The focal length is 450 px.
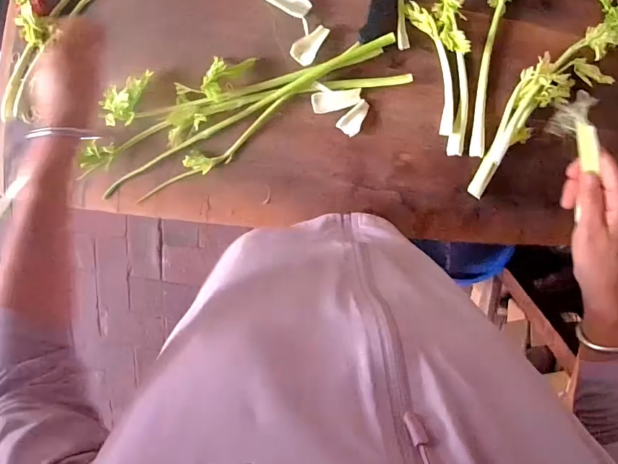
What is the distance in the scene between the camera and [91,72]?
0.56m

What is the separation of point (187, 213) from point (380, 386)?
431mm

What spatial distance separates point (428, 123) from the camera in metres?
0.56

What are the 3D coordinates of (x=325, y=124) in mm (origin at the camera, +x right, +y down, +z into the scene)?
(22, -140, 569)

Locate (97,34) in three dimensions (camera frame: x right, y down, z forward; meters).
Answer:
(-0.318, -0.280, 0.556)

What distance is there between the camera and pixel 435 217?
0.59 m

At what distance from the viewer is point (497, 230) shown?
23.25 inches

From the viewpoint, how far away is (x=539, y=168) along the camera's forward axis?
57.0cm

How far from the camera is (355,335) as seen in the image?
0.913ft

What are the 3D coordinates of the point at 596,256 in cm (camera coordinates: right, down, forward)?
(22.4, 2.5, 29.7)

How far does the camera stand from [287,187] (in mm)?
589

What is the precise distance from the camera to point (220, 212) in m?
0.60

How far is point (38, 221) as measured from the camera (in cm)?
28.4
